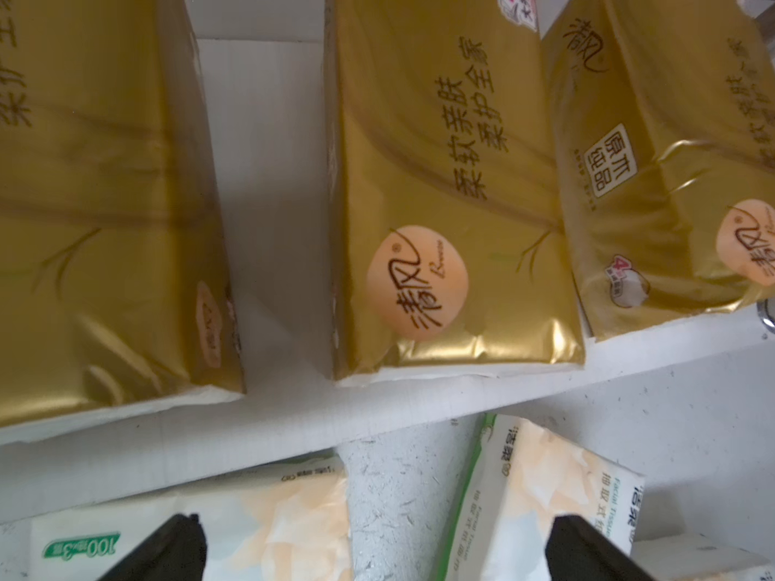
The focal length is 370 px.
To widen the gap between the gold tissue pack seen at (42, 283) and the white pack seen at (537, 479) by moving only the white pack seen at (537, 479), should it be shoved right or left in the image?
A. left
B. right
B
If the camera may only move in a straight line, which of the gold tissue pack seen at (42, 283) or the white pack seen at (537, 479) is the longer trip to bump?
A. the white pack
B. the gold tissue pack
A
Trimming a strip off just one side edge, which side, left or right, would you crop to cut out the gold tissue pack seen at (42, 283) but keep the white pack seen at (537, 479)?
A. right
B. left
B
